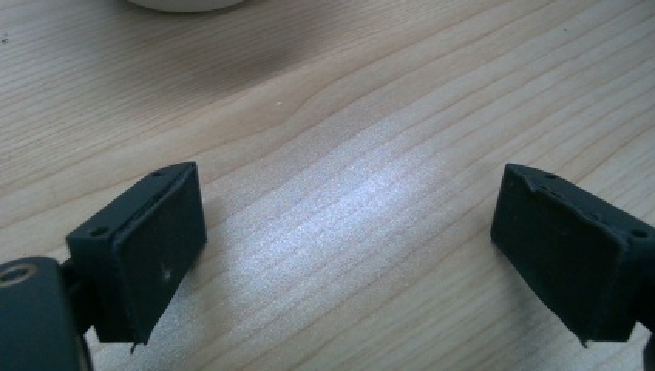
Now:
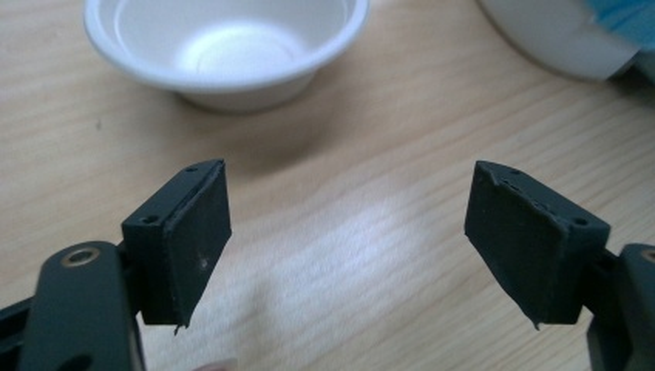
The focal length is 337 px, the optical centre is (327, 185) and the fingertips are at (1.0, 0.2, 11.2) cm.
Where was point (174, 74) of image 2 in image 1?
out of view
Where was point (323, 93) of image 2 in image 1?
out of view
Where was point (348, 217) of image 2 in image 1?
[343, 139]
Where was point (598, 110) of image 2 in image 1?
out of view
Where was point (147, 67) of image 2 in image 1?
out of view
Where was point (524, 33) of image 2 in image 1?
out of view
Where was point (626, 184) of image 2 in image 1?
out of view
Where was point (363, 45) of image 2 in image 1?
out of view
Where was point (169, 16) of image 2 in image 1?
out of view
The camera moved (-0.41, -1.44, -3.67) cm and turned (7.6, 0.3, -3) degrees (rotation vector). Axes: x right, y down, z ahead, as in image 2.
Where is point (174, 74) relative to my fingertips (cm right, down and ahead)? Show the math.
Same point in image 1: out of view, so can't triangulate
Estimated depth: about 13.1 cm
Right of the camera = (x - centre x) * depth / focal length = (174 - 327) * 13.1 / 337 = -5.9 cm
Down from the camera = (y - centre y) * depth / focal length = (74 - 185) * 13.1 / 337 = -4.3 cm
Offset = (right, down, depth) - fingertips = (-5.9, -4.3, 13.1) - (1.0, 0.2, 11.2) = (-6.9, -4.5, 1.9) cm
Is that point where the fingertips would close? no
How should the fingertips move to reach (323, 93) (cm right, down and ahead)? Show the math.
Same point in image 1: out of view, so can't triangulate
Estimated depth: about 19.1 cm
Right of the camera = (x - centre x) * depth / focal length = (323 - 327) * 19.1 / 337 = -0.2 cm
Down from the camera = (y - centre y) * depth / focal length = (93 - 185) * 19.1 / 337 = -5.2 cm
Offset = (right, down, depth) - fingertips = (-0.2, -5.2, 19.1) - (1.0, 0.2, 11.2) = (-1.2, -5.4, 7.9) cm
Is that point where the fingertips would close? no
